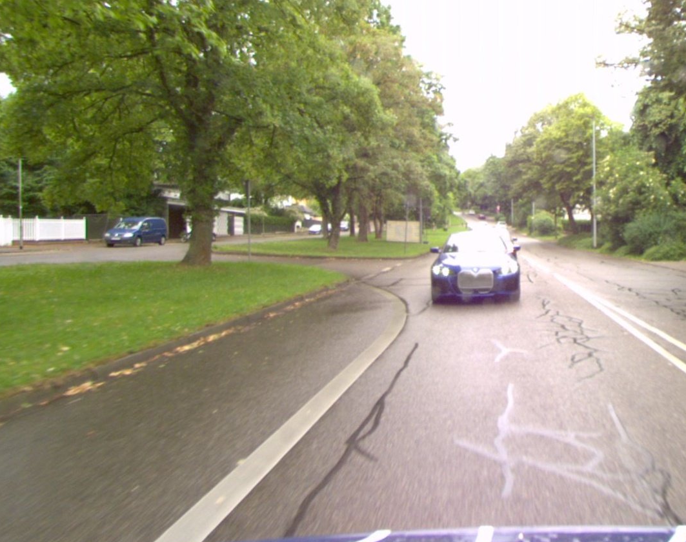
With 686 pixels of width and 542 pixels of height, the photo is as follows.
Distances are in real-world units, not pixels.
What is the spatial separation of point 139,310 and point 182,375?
4341mm

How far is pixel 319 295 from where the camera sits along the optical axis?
1536 centimetres

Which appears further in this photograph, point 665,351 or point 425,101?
point 425,101

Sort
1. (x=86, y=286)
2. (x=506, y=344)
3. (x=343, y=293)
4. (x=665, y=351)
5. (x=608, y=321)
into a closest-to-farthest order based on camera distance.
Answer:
(x=665, y=351), (x=506, y=344), (x=608, y=321), (x=86, y=286), (x=343, y=293)

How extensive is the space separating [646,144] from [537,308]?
27582 mm

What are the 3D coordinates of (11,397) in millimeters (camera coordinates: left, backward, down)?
(3006, -6718, 1183)

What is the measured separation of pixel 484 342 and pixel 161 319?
567cm

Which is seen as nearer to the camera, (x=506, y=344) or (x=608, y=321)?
(x=506, y=344)

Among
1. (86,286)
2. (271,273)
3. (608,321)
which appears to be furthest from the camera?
(271,273)

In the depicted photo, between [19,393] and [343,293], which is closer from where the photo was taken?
[19,393]

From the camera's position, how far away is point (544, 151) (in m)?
39.5

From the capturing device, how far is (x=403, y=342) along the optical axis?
8727mm

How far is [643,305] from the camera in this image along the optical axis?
10.8 metres

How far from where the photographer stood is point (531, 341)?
8.25 meters

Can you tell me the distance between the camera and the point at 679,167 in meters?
32.3

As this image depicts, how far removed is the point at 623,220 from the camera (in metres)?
28.2

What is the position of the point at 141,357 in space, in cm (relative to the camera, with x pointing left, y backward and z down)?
(240, -848, 108)

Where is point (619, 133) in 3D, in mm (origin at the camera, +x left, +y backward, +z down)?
(-18230, -35131, -9054)

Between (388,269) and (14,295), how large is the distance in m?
13.2

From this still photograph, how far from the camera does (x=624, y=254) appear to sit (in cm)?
2690

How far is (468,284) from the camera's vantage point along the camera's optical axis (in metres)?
11.3

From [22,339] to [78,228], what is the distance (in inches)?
1371

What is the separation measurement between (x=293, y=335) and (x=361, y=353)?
215 cm
